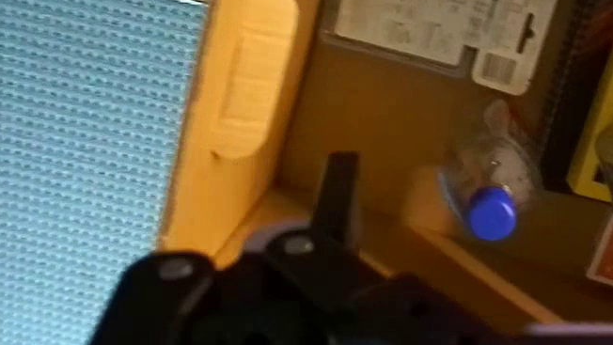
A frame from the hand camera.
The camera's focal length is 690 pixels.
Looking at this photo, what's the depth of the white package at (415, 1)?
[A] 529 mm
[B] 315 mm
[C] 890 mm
A
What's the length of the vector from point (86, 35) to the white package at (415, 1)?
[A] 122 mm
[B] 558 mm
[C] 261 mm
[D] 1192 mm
D
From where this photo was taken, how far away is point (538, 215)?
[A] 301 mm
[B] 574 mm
B
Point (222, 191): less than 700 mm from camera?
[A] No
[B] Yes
B
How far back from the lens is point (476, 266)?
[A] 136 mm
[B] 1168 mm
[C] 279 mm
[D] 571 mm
D
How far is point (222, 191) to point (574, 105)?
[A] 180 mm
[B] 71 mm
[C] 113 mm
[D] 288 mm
D
